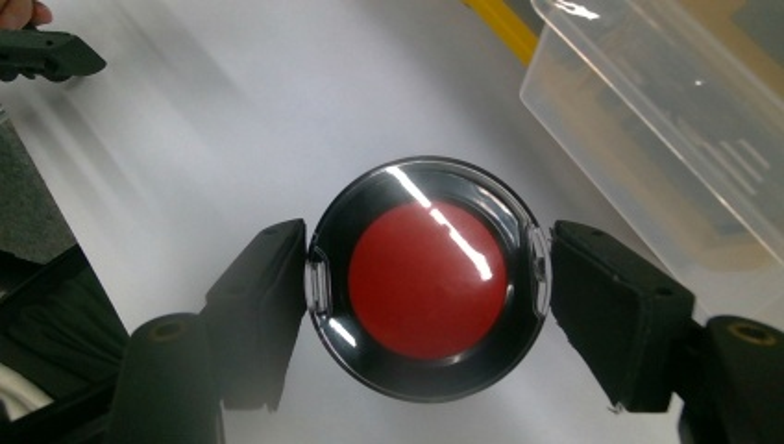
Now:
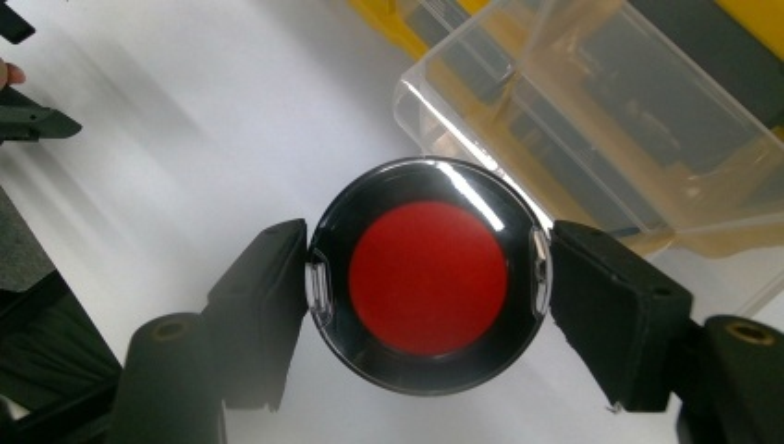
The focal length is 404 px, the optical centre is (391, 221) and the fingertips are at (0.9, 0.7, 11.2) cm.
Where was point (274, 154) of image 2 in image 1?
[319, 121]
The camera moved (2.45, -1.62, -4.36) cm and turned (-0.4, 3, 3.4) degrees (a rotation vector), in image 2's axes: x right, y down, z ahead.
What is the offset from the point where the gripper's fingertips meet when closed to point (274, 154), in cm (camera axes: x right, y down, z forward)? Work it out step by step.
Same point in image 1: (319, 121)
Lens distortion: small
With the camera's turn undone = (319, 121) rotated by (0.4, -3, -3.4) degrees = (291, 122)
Parallax in y = 122 - 154 = -32 px
Pixels from centre = 122 - 221 = -99 px
Depth = (focal length * move down - pixels from centre * move ahead) / parallax = (404 * (-1.62) - (-99) * (-4.36)) / (-32) = (-654.48 - 431.64) / (-32) = -1086.12 / (-32) = 33.9 cm
Right of the camera = (x - centre x) * depth / focal length = (274 - 391) * 33.9 / 404 = -9.8 cm
Down from the camera = (y - centre y) * depth / focal length = (154 - 221) * 33.9 / 404 = -5.6 cm
Offset = (right, down, depth) - fingertips = (-9.8, -5.6, 33.9) - (0.9, 0.7, 11.2) = (-10.7, -6.3, 22.7) cm
Between the fingers? no
